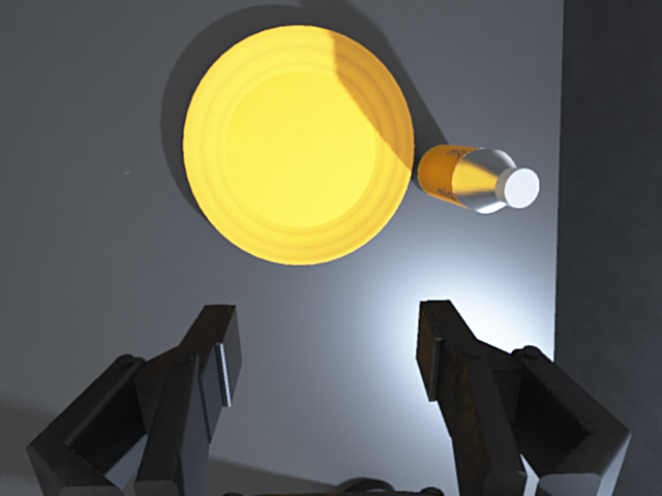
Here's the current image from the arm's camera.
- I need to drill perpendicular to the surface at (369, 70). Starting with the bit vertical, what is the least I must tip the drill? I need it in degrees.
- Roughly 22 degrees
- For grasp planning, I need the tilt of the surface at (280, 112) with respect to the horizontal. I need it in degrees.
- Roughly 0 degrees
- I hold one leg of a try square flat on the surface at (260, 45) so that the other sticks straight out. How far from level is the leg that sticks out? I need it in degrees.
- Roughly 67 degrees
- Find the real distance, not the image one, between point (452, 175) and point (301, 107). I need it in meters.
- Roughly 0.15 meters
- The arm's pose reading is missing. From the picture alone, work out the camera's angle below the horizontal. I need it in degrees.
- Roughly 69 degrees
